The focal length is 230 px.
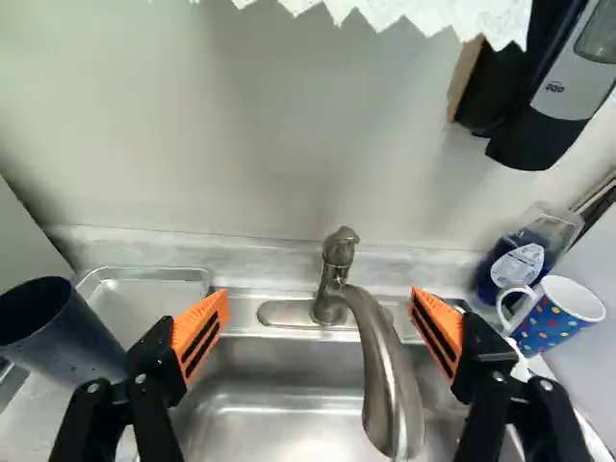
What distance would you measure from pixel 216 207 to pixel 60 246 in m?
0.32

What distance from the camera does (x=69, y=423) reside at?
0.276 ft

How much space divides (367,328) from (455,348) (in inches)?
4.02

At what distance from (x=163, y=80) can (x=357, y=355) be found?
1.719 feet

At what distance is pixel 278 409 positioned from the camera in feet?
1.59

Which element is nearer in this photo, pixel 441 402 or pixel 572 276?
pixel 572 276

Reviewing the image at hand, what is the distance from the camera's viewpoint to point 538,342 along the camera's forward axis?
14.80 inches

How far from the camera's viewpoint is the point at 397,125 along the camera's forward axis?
12.87 inches

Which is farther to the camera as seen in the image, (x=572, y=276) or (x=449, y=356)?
(x=572, y=276)

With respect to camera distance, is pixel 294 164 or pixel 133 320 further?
pixel 133 320

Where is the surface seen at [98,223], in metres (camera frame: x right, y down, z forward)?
(-0.415, -0.032, 0.431)

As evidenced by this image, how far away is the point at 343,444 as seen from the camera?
1.511 feet

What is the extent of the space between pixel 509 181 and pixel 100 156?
0.66 metres

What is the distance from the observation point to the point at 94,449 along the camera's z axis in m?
0.08

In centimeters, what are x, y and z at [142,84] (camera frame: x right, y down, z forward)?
(-22.5, -20.2, 29.2)

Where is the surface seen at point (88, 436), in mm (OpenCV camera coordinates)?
(-85, 73, 81)

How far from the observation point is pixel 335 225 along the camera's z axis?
1.446 ft

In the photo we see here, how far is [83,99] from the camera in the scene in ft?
0.98

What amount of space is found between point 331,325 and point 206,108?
39.3 cm

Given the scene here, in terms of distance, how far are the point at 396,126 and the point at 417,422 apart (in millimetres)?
341

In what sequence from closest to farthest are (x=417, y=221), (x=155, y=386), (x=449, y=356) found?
(x=155, y=386)
(x=449, y=356)
(x=417, y=221)

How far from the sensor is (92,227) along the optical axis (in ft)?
1.41

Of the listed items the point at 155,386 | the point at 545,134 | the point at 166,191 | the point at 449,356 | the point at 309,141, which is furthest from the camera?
the point at 166,191
